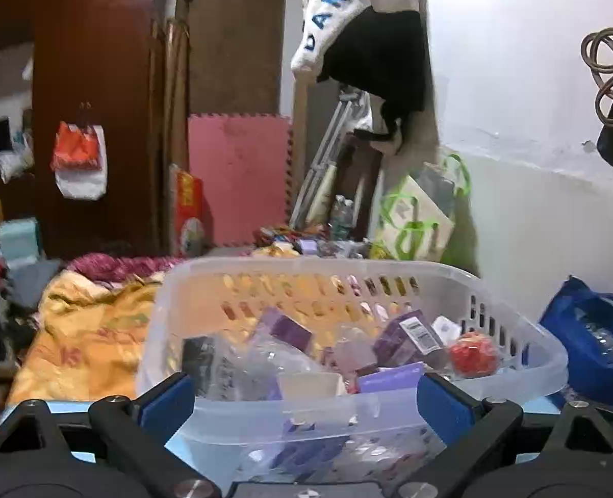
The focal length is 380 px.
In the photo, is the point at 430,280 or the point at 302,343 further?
the point at 430,280

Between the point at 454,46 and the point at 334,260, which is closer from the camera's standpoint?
the point at 334,260

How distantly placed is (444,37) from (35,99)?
7.155ft

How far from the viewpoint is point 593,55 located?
40.4 cm

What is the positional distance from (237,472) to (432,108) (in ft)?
4.175

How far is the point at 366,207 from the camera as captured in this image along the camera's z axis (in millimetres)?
1575

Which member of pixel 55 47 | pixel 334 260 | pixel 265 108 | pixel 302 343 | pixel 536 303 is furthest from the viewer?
pixel 265 108

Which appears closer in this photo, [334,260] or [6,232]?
[334,260]

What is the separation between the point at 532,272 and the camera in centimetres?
81.7

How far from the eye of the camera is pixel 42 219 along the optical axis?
1962 mm

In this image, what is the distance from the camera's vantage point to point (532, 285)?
81.5 cm

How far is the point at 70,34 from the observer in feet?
5.477

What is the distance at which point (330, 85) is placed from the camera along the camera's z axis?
2290 millimetres

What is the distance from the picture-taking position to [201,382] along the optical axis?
8.70 inches

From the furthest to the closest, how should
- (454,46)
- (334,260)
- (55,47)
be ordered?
(55,47)
(454,46)
(334,260)

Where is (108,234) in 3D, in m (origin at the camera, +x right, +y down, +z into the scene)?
(-1.210, -0.116, 2.123)

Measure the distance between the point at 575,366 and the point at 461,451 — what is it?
2.153 feet

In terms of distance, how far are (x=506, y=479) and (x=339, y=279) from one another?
0.292 metres

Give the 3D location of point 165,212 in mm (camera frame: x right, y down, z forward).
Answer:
(-906, -247, 2343)

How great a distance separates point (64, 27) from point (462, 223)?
7.689ft

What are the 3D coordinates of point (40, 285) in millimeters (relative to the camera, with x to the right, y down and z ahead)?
(-897, 97, 1056)

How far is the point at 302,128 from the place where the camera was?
269.8cm

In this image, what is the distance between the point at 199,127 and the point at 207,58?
52.2 cm
